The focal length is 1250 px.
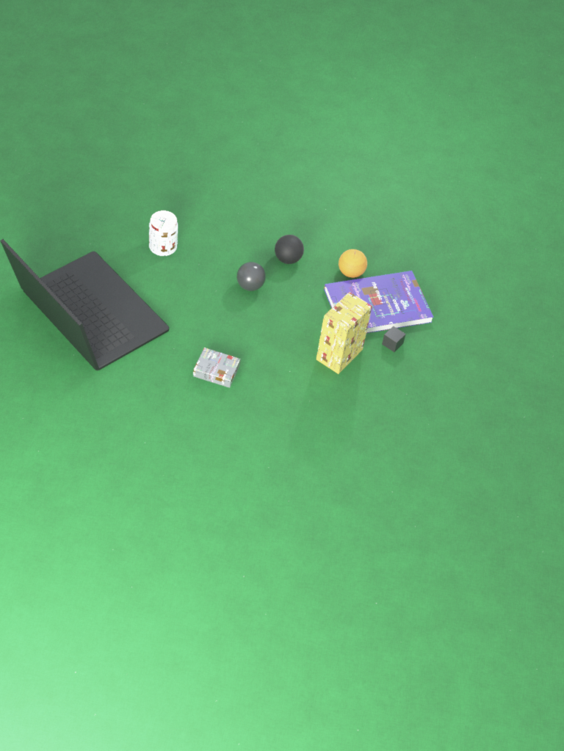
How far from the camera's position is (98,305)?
300.6cm

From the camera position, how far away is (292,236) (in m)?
3.12

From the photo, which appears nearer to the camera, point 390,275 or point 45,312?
point 45,312

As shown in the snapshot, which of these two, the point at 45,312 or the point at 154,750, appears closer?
the point at 154,750

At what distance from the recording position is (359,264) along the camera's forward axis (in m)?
3.11

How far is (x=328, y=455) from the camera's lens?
2810 mm

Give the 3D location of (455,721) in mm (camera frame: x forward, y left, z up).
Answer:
(2447, -340, -678)

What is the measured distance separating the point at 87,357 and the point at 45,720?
2.837 ft

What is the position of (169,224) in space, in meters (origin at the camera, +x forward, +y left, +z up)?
(3.073, 0.277, 0.371)

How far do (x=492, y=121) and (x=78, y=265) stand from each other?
1.30m

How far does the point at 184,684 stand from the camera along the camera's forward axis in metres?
2.44

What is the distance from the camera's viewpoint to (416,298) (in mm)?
3103

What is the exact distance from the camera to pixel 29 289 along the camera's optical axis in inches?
115.64

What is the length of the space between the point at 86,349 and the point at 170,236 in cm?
41.9

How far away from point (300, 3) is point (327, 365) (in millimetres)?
1427

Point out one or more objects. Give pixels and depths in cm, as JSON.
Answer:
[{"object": "jar", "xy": [163, 233], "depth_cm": 307.6}, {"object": "ball", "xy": [251, 276], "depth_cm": 304.0}]

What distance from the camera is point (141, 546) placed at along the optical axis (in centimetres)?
262.4

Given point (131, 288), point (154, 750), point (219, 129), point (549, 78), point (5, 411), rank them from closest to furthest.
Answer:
point (154, 750), point (5, 411), point (131, 288), point (219, 129), point (549, 78)
